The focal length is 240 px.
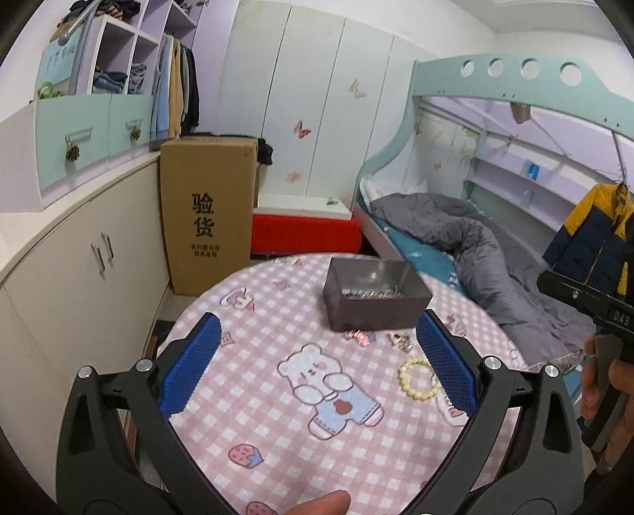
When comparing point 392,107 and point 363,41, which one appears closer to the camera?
point 363,41

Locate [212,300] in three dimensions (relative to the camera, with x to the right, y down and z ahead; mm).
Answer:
(-157, 82, 334)

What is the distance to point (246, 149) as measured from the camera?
930mm

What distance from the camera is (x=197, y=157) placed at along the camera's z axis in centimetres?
89.6

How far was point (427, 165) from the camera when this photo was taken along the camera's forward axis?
74.67 inches

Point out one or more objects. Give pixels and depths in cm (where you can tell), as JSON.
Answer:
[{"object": "silvery trinket", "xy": [400, 342], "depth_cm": 32.3}, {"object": "dark grey open box", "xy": [377, 295]}, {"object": "tall cardboard box", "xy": [206, 213], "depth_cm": 103.5}, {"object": "cream bead bracelet", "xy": [419, 379]}, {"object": "red bench", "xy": [305, 233], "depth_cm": 159.5}, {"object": "pink checked cloth", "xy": [258, 396], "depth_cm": 22.1}]

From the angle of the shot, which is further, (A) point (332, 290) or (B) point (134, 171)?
(B) point (134, 171)

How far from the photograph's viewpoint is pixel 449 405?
0.749 ft

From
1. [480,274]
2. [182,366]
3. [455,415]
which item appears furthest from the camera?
[480,274]

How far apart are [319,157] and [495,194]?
1.580 m

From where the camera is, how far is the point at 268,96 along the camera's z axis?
1417mm

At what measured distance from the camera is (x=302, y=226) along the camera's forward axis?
5.125 feet

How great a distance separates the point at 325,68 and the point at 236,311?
1.697m

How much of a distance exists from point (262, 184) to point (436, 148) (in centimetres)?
148.5

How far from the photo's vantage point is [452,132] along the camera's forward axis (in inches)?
69.85

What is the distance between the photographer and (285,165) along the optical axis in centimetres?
169.9

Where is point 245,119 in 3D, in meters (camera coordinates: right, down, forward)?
(-0.501, -0.850, 1.466)

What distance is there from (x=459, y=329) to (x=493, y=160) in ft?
6.912
